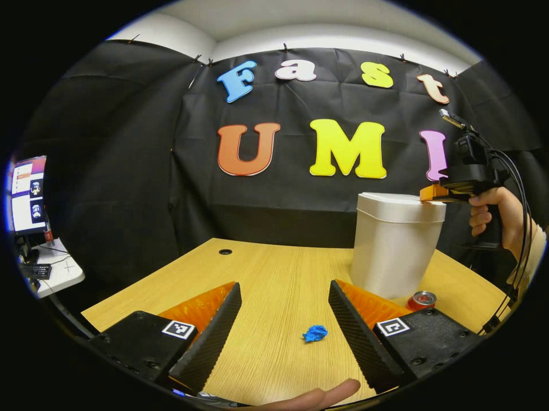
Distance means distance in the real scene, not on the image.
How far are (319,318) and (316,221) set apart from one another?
47.9cm

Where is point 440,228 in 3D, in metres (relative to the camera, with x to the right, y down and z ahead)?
(0.357, 0.053, 0.272)

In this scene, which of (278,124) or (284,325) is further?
(278,124)

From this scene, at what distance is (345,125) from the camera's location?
71.1 centimetres

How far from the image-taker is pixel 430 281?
1.133 ft

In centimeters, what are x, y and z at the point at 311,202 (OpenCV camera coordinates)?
(15.2, -1.2, 73.0)

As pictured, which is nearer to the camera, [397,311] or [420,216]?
[397,311]

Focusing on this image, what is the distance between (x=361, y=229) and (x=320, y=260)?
0.239 metres

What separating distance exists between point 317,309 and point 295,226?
449mm

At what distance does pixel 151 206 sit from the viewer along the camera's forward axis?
72.8 centimetres

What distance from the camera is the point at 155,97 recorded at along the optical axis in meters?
0.616

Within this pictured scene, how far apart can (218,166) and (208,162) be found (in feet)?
0.193

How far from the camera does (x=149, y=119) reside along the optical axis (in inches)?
24.93

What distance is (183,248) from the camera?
86.0 centimetres

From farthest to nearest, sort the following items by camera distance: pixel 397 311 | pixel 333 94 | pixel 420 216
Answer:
pixel 333 94 > pixel 420 216 > pixel 397 311

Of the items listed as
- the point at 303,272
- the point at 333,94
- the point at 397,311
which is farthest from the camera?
the point at 333,94

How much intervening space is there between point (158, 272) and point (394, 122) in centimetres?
120.3

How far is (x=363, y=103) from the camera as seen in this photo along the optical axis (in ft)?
2.271

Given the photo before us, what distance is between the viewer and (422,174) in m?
0.640

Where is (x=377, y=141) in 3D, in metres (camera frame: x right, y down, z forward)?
(0.465, -0.341, 0.698)

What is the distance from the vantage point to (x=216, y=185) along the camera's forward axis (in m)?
0.804

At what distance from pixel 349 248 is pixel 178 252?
2.825 ft

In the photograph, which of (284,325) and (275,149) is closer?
(284,325)
